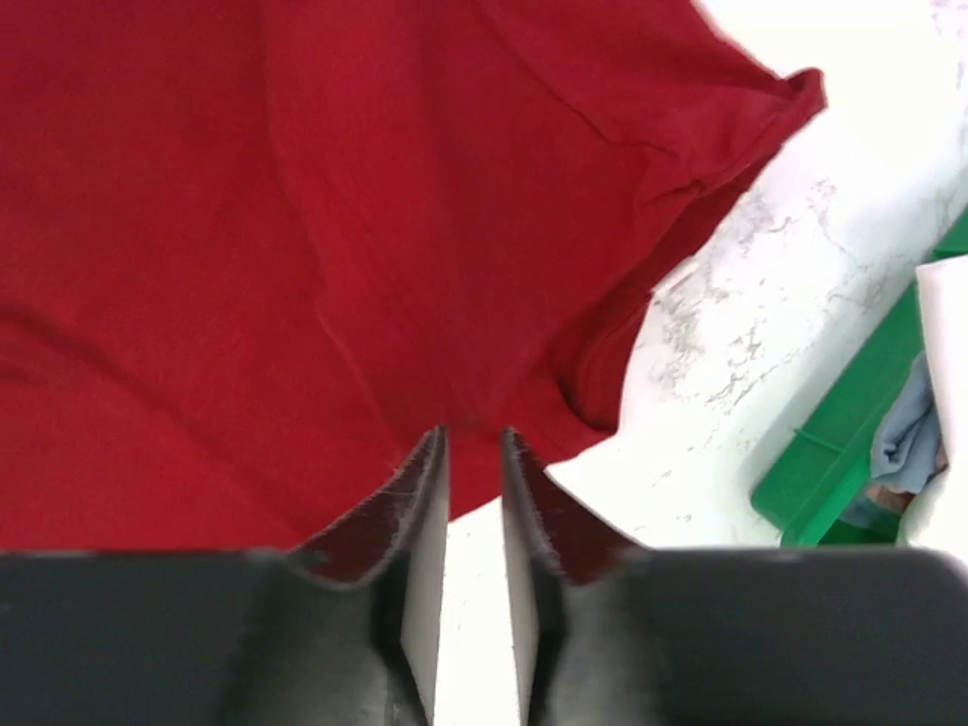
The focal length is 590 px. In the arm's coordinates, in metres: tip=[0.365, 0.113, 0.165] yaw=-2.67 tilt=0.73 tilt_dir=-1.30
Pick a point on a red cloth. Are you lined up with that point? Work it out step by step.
Red cloth: at (310, 233)
Spot straight below the gripper: (421, 361)
Gap right in the image ≈ -0.051 m
Gap up in the image ≈ 0.062 m
Image right, in the arm's axes = (cos(yaw), sin(yaw)) = (cos(-2.67), sin(-2.67)) = (-0.891, -0.454)
Image up, in the arm's axes = (-sin(yaw), cos(yaw)) = (0.454, -0.891)
Move = gap right × image right + gap up × image up = -0.051 × (-0.891, -0.454) + 0.062 × (0.454, -0.891) = (0.074, -0.032) m
New position = tip + move = (0.365, 0.113) + (0.074, -0.032) = (0.439, 0.081) m
Distance to move = √(0.074² + (-0.032)²) = 0.081 m
Lined up (within 0.02 m)? 0.081 ≥ 0.02, so no
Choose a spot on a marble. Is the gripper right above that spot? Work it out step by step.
Marble: at (741, 348)
Spot straight below the gripper: (421, 361)
Gap right in the image ≈ 0.176 m
Gap up in the image ≈ 0.002 m
Image right, in the arm's axes = (cos(yaw), sin(yaw)) = (cos(-2.67), sin(-2.67)) = (-0.891, -0.454)
Image up, in the arm's axes = (-sin(yaw), cos(yaw)) = (0.454, -0.891)
Move = gap right × image right + gap up × image up = 0.176 × (-0.891, -0.454) + 0.002 × (0.454, -0.891) = (-0.156, -0.082) m
New position = tip + move = (0.365, 0.113) + (-0.156, -0.082) = (0.209, 0.031) m
Distance to move = √((-0.156)² + (-0.082)²) = 0.176 m
Lined up (within 0.02 m)? 0.176 ≥ 0.02, so no
